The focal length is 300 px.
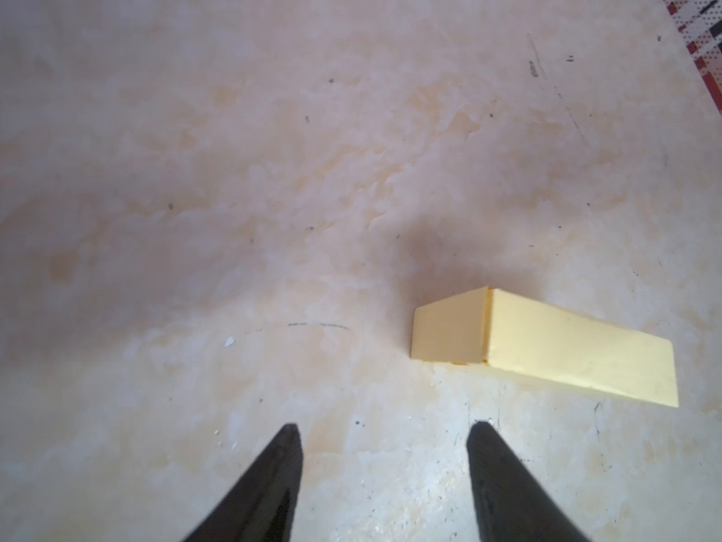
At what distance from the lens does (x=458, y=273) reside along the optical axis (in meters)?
0.281

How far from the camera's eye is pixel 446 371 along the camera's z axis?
260mm

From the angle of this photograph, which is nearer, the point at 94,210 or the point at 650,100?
the point at 94,210

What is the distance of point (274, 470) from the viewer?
83 mm

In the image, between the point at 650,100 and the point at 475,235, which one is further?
the point at 650,100

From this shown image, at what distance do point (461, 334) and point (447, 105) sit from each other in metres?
0.245

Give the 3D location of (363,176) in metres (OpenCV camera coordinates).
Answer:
(0.003, -0.080, 0.278)

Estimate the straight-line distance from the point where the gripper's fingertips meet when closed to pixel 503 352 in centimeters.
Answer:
9.7

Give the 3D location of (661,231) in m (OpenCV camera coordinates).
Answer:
(0.389, -0.049, 0.362)

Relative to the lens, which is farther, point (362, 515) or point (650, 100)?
point (650, 100)

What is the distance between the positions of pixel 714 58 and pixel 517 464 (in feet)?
2.682

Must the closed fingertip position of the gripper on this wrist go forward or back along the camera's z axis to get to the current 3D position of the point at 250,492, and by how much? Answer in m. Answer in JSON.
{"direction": "back", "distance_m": 0.022}

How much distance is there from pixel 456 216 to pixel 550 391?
0.181 m

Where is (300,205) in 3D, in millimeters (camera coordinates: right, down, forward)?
(-49, -52, 259)

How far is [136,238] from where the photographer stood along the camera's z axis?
0.227 meters

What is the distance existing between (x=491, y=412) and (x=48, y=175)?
14.59 inches

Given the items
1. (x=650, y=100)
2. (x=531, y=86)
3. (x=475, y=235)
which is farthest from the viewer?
(x=650, y=100)

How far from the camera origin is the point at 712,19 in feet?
1.546

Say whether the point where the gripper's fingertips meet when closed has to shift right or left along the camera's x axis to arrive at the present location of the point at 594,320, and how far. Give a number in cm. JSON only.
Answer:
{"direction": "right", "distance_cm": 14.0}

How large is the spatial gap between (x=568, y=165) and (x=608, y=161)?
72 mm

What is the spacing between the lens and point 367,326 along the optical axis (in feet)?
0.826

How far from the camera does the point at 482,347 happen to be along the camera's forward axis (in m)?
0.162

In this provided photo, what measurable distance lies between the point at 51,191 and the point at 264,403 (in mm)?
195

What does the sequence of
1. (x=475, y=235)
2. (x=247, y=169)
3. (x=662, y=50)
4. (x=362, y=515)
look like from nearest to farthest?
(x=362, y=515) < (x=247, y=169) < (x=475, y=235) < (x=662, y=50)

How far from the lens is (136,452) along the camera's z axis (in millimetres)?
204

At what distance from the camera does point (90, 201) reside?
0.741ft

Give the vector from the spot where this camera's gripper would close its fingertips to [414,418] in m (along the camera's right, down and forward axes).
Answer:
(0.037, 0.062, 0.151)
